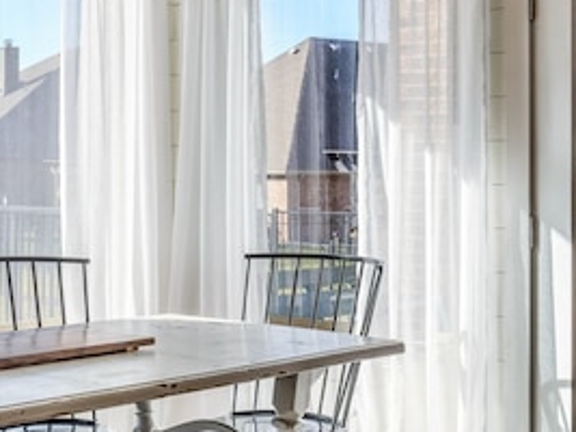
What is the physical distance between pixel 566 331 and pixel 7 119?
209 centimetres

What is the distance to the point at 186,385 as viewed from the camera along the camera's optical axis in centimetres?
272

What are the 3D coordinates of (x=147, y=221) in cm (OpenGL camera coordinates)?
(-53, -2, -463)

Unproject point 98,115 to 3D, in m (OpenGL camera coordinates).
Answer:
(-0.71, 0.37, -4.51)

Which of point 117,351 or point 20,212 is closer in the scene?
point 117,351

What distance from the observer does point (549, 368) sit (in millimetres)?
4031

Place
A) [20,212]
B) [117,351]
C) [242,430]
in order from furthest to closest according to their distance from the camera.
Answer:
[20,212], [242,430], [117,351]

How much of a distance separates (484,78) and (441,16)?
0.85 ft

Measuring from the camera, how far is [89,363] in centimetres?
285

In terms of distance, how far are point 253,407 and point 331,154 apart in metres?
0.98

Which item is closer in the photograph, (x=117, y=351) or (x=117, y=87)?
(x=117, y=351)

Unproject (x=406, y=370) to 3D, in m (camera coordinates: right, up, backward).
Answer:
(0.40, -0.53, -4.24)

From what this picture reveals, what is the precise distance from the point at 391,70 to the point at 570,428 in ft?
4.28

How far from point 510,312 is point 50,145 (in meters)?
1.77

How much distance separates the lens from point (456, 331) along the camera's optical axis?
4072 millimetres

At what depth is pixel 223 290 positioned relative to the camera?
466 centimetres

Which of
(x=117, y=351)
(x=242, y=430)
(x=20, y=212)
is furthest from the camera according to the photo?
(x=20, y=212)

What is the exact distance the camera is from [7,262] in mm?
3754

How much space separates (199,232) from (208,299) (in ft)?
0.84

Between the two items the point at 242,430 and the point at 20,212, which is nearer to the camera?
the point at 242,430

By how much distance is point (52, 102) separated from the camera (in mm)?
4552

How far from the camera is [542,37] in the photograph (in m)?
4.00

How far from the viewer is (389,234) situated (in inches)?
166
